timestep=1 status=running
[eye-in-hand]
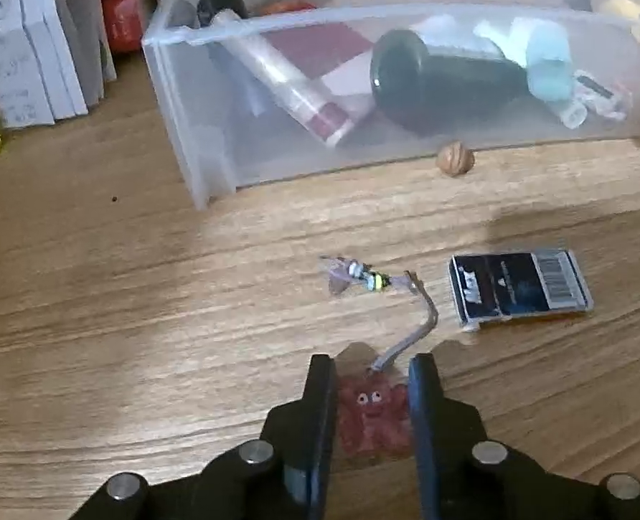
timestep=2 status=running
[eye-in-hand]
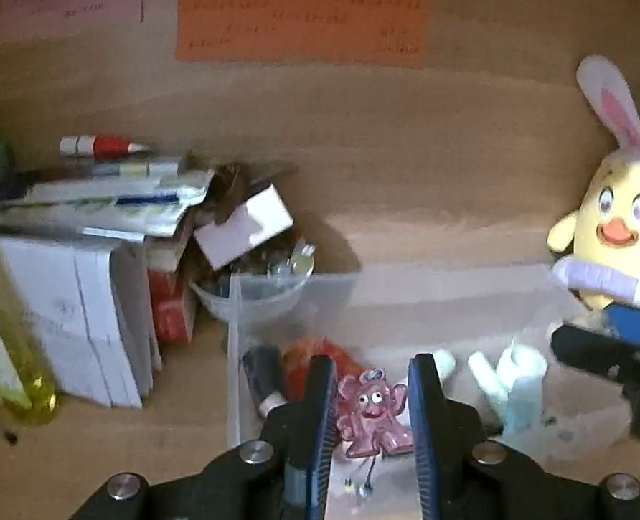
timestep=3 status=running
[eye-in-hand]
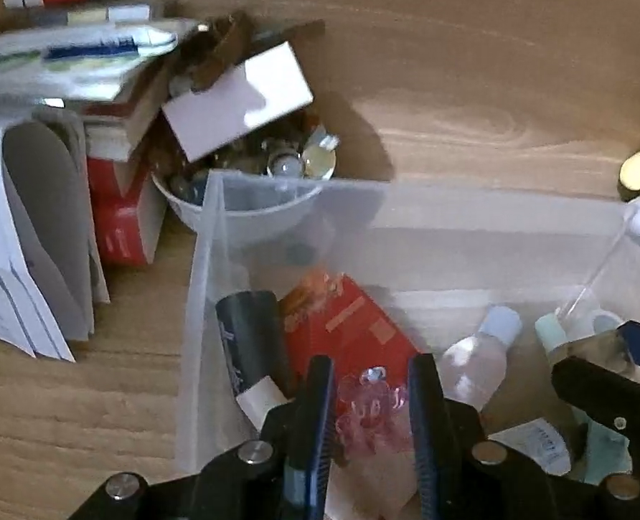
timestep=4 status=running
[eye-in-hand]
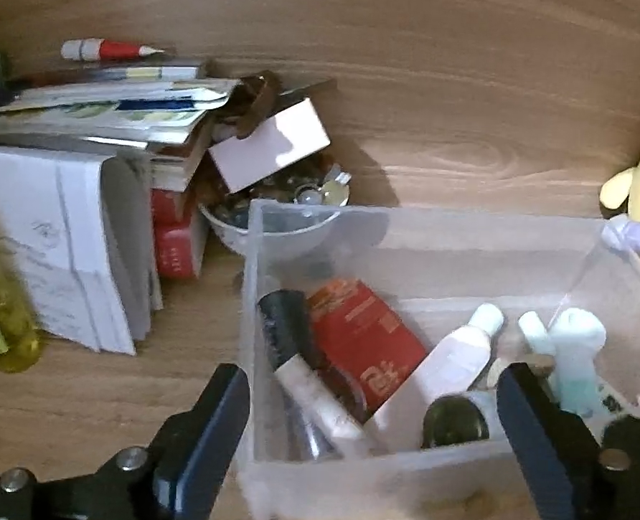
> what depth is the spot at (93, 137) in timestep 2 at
Roughly 13.4 inches.
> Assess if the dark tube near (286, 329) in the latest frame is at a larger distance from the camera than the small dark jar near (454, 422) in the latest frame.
yes
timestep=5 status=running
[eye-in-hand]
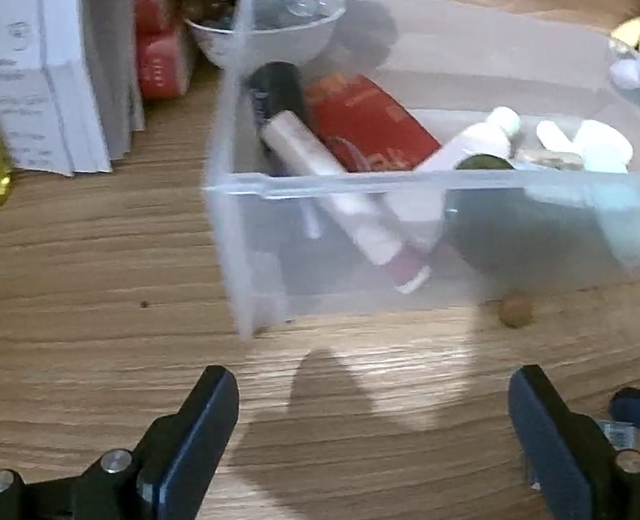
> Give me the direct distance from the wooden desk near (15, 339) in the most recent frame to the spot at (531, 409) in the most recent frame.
Around 7.9 inches.
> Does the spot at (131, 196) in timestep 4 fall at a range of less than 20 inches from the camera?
yes
